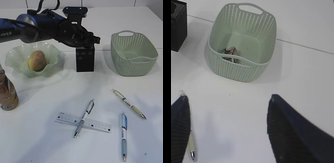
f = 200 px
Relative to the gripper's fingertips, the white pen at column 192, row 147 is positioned 63mm left, 225mm down and 166mm forward.
